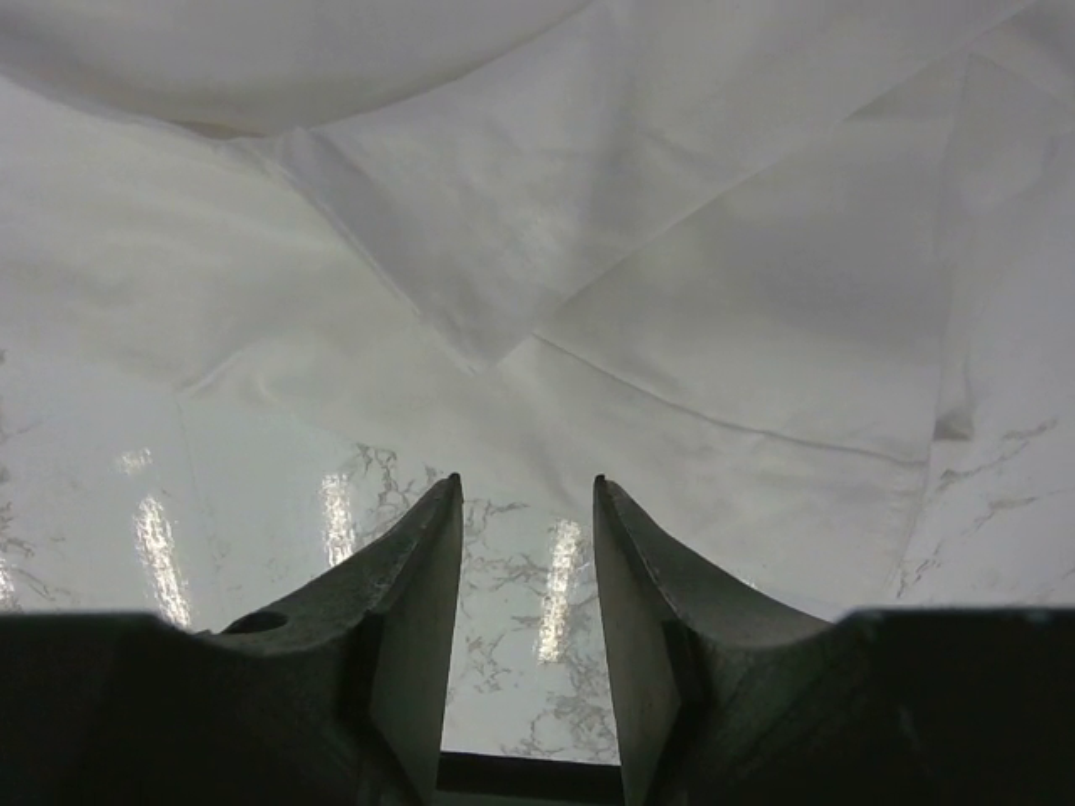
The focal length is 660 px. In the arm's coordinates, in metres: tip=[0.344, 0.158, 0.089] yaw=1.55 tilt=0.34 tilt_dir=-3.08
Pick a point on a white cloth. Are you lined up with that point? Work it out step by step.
White cloth: at (744, 373)
Where the gripper would land: (533, 351)
Error right in the image ≈ 0.066 m
Error up in the image ≈ -0.002 m
Image right, in the arm's axes = (cos(yaw), sin(yaw)) = (cos(1.55), sin(1.55)) = (0.021, 1.000)
Image up, in the arm's axes = (-sin(yaw), cos(yaw)) = (-1.000, 0.021)
Move = error right * image right + error up * image up = 0.066 * (0.021, 1.000) + (-0.002) * (-1.000, 0.021) = (0.003, 0.066) m
New position = tip + move = (0.344, 0.158) + (0.003, 0.066) = (0.347, 0.224) m
Length of the move = sqrt(0.003^2 + 0.066^2) = 0.066 m
Lined up (within 0.02 m)? 0.066 >= 0.02, so no
